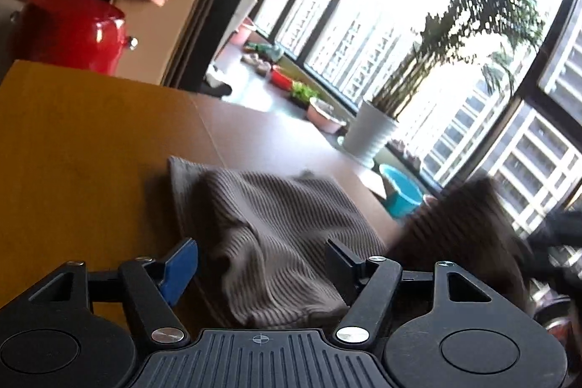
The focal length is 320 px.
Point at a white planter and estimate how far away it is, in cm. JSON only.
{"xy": [374, 128], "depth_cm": 196.0}
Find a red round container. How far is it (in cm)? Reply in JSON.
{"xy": [61, 28], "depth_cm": 44.8}
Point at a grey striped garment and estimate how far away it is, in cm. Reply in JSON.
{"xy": [262, 231], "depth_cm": 23.3}
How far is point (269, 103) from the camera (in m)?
2.354
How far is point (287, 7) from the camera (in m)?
3.396
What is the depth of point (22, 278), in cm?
14.7
